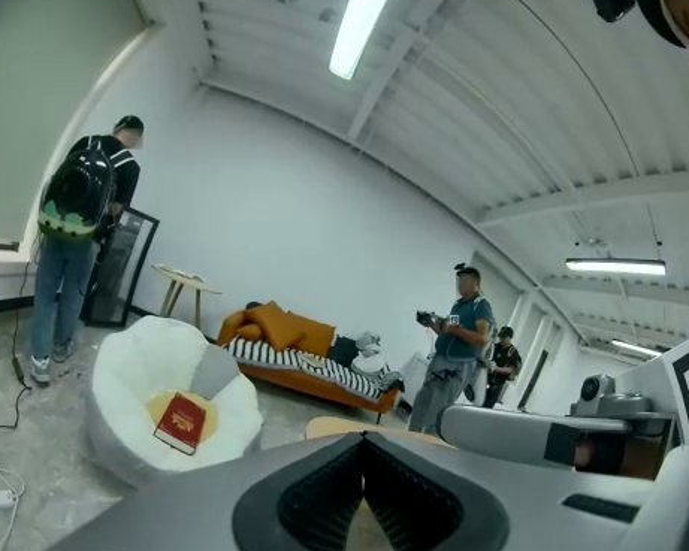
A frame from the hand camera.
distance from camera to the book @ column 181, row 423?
72cm.

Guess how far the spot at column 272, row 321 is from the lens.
203cm.

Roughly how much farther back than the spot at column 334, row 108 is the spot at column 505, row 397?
95cm.

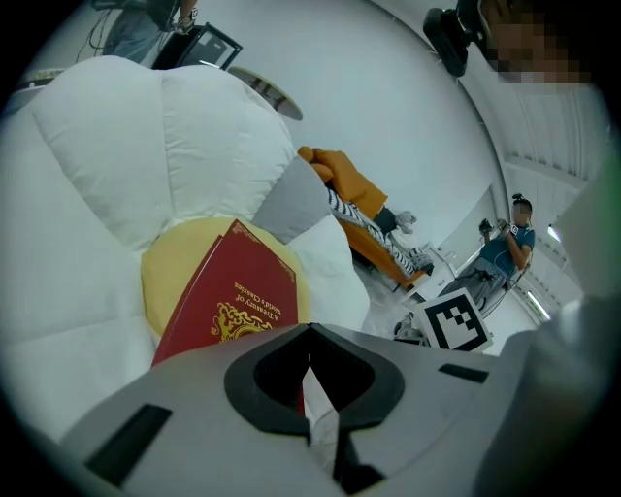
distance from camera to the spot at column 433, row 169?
139cm.

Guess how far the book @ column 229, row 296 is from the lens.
15cm.

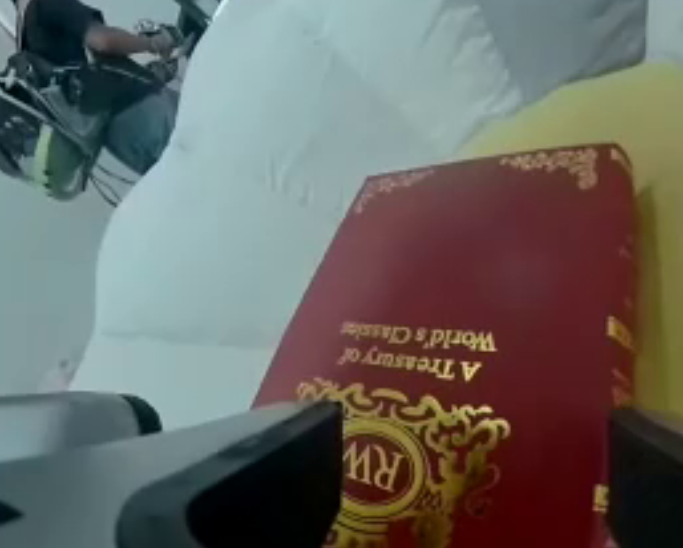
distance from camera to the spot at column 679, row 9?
18cm.

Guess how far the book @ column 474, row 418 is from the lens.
15cm.

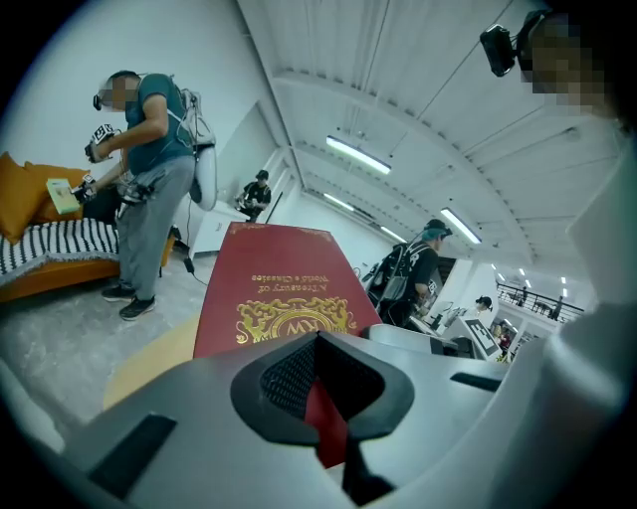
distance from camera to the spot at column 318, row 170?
414cm.

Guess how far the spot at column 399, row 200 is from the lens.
323cm.

